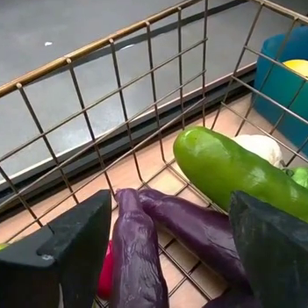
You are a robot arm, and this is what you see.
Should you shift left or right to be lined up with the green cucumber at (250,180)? Right, I think.
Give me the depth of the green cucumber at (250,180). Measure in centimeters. Depth: 17.7 cm.
